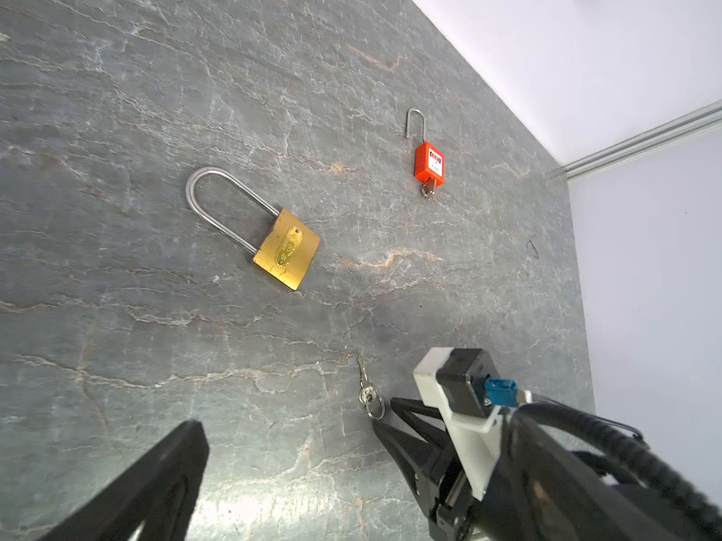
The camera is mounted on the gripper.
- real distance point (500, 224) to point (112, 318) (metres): 0.55
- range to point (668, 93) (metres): 0.66
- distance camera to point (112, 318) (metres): 0.19
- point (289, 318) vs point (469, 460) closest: point (469, 460)
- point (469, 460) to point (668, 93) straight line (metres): 0.86
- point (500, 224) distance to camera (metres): 0.54
